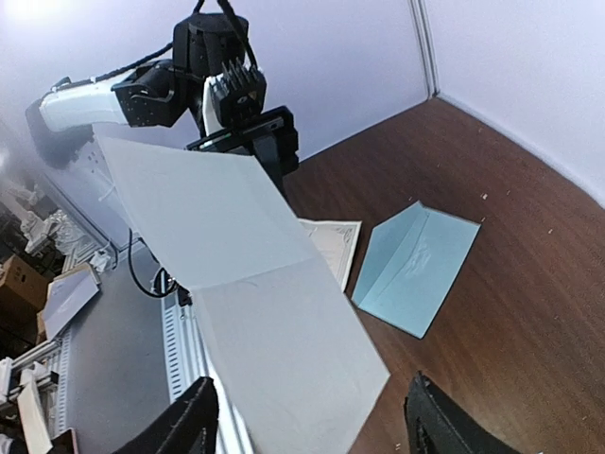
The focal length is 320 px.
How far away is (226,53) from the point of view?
0.823 ft

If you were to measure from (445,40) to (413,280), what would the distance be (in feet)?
1.98

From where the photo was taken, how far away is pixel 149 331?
57.4cm

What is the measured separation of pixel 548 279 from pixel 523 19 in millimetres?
461

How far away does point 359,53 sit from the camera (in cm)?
70.5

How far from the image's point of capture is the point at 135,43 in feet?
1.69

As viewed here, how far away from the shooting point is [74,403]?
1.651ft

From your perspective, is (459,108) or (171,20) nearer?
(171,20)

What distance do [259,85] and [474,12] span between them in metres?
0.61

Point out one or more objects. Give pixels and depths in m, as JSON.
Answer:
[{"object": "blue envelope", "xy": [416, 270], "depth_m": 0.478}]

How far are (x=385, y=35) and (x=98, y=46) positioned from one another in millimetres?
664

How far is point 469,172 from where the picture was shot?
571mm

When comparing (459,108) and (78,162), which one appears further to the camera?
(459,108)

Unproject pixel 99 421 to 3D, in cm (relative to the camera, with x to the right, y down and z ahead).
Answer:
(-41.1, 38.9, 45.9)

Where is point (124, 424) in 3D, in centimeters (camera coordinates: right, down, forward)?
(-33.7, 36.7, 44.5)

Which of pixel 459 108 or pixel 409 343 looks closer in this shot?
pixel 409 343

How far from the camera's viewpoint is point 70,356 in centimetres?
60.0

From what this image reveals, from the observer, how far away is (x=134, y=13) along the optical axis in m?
0.48
